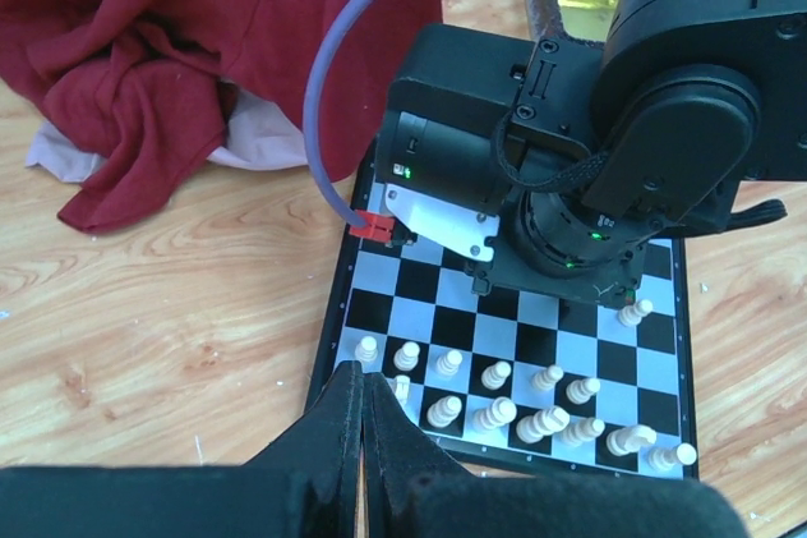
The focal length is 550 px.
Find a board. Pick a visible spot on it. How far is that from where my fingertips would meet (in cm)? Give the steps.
Where the fingertips would meet: at (362, 381), depth ≈ 14.9 cm
Board: at (401, 299), depth ≈ 41.2 cm
Forward = object depth - fingertip depth = 41.2 - 14.9 = 26.3 cm
Right of the fingertips ≈ 2.8 cm
Down from the fingertips ≈ -2.8 cm
Total distance = √(forward² + right² + down²) = √(26.3² + 2.8² + (-2.8)²) = 26.6 cm
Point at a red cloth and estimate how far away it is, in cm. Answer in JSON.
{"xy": [116, 63], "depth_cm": 36.0}
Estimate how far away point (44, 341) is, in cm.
38.5
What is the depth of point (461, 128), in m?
0.223
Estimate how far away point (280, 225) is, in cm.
44.2
